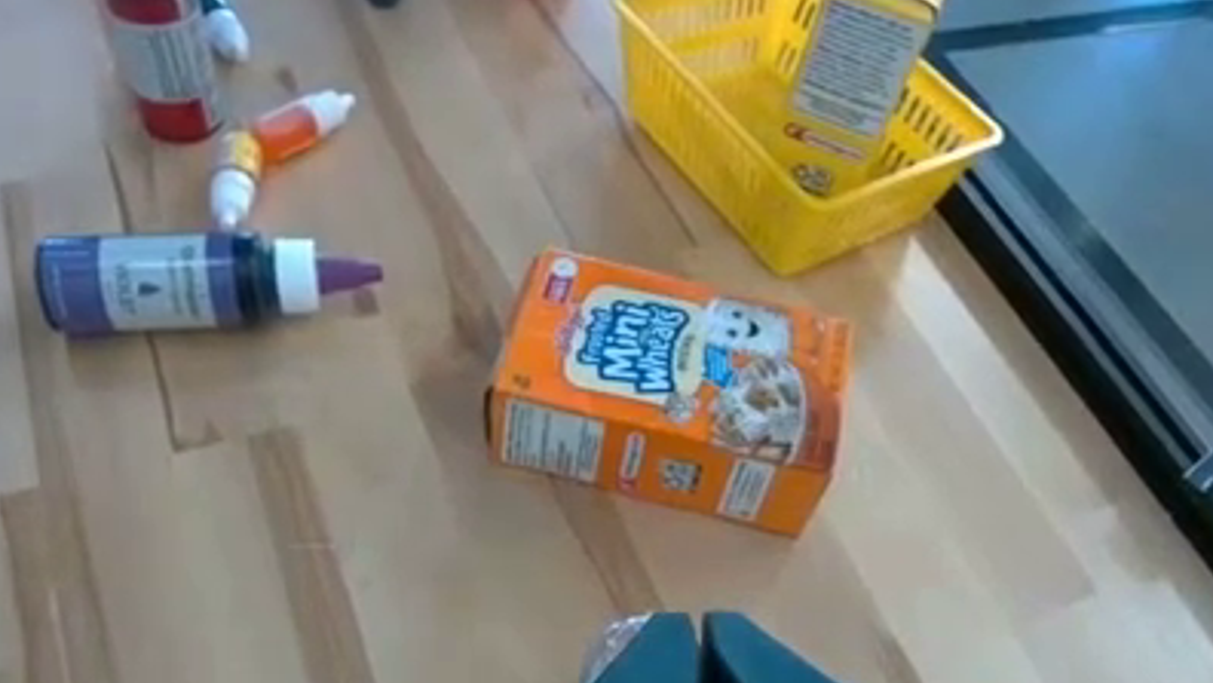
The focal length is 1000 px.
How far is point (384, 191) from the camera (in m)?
0.439
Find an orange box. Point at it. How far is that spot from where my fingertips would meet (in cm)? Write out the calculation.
Where the fingertips would meet: pixel (720, 662), depth: about 10.9 cm
Orange box: pixel (666, 399), depth: about 34.4 cm
Ahead = object depth - fingertip depth = 34.4 - 10.9 = 23.5 cm
Right of the fingertips: about 0.4 cm
Down from the fingertips: about -5.1 cm
Straight-line distance = sqrt(ahead^2 + right^2 + down^2) = sqrt(23.5^2 + 0.4^2 + (-5.1)^2) = 24.1 cm
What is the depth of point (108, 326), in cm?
36.2
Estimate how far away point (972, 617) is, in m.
0.364
